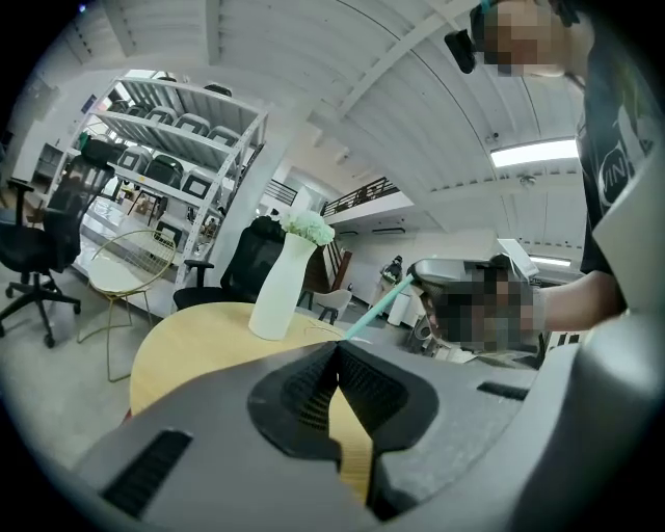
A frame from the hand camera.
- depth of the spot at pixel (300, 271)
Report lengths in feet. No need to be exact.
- 1 foot
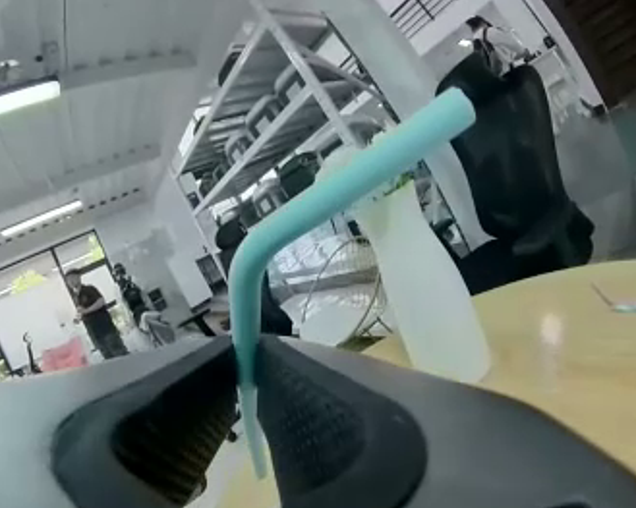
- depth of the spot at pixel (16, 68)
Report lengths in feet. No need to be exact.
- 3 feet
